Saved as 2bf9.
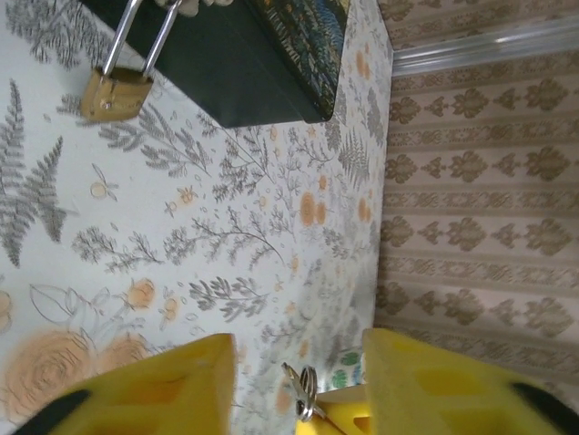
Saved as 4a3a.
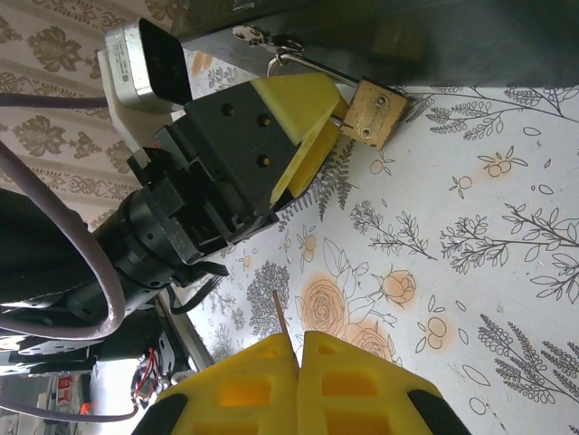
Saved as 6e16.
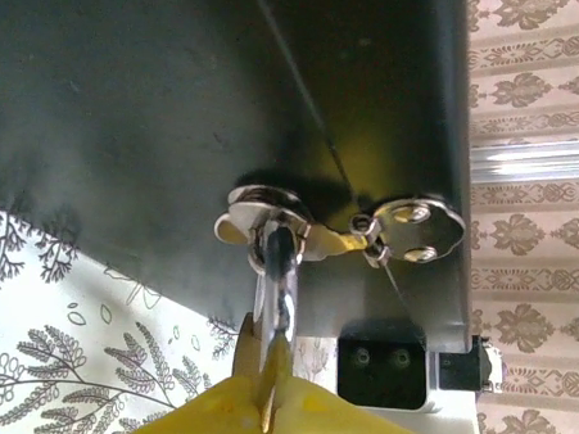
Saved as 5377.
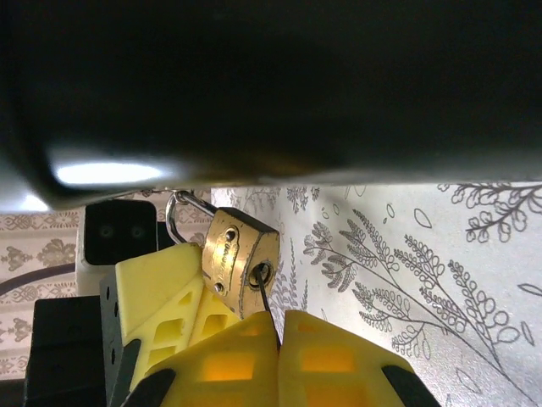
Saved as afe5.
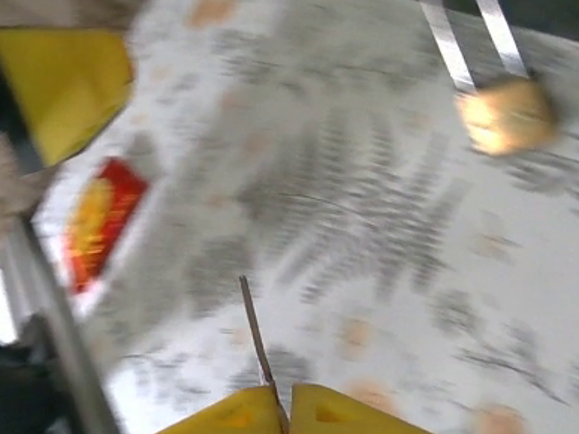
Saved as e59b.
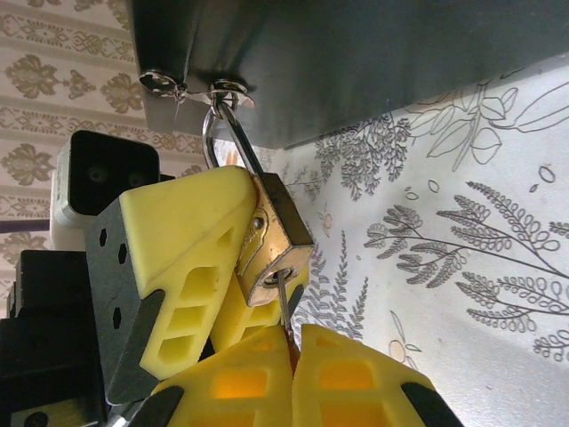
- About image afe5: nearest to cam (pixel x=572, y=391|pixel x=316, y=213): pixel x=572, y=391
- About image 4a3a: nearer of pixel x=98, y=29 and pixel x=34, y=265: pixel x=34, y=265
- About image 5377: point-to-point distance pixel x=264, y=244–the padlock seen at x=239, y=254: 0.9cm
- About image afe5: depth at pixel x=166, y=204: 42.3cm
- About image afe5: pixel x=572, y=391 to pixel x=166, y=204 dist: 30.4cm
